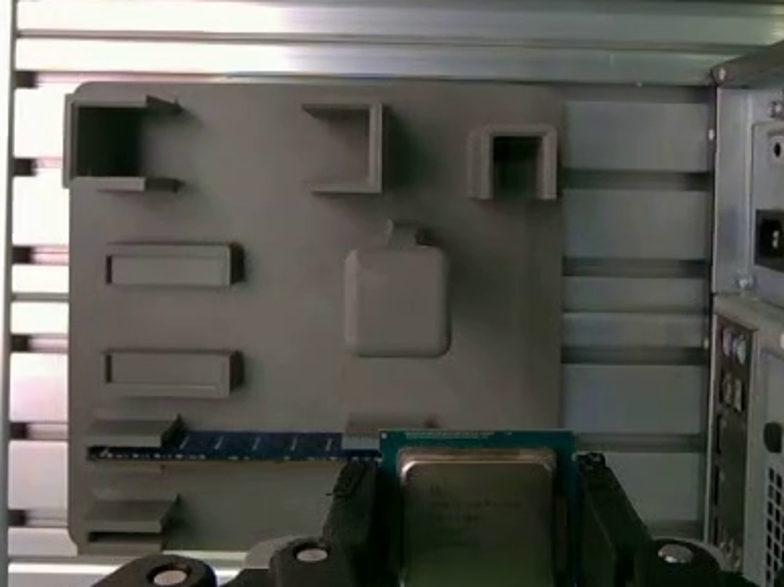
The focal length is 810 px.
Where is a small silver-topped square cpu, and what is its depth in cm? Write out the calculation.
Location: (478, 559)
Edges: (403, 535), (553, 535)
Span in pixels = 553 - 403 = 150 px
True span ~ 2.7 cm
Distance = focal length * true span / span in pixels = 810 * 2.7 / 150 = 14.6 cm
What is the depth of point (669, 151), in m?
0.364
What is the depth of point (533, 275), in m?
0.358
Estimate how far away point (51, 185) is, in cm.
36.2
